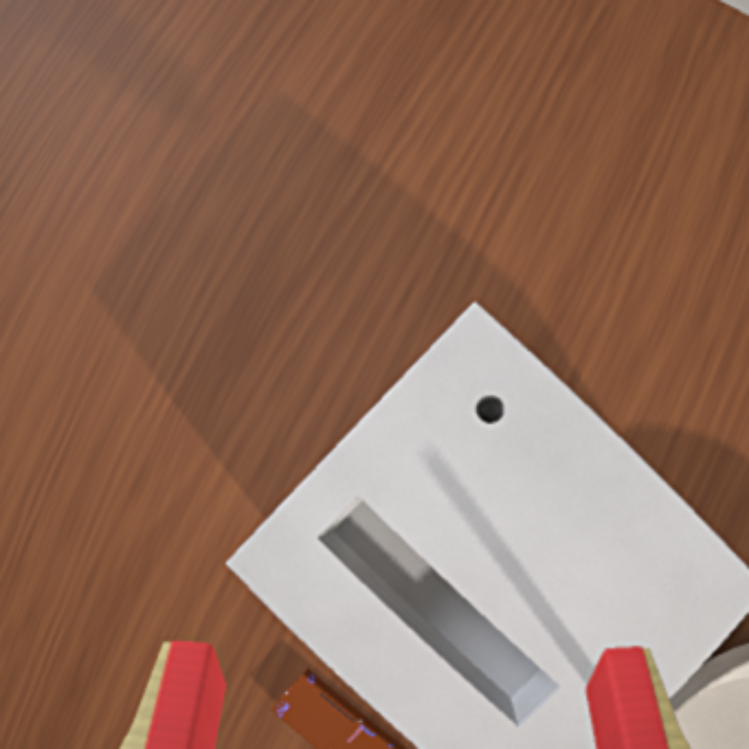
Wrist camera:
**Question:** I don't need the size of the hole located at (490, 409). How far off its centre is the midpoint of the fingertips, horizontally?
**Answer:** 0.065 m

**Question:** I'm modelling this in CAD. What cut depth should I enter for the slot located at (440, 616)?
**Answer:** 0.029 m

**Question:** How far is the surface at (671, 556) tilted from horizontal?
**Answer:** 0°

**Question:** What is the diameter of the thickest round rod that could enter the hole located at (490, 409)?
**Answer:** 0.009 m

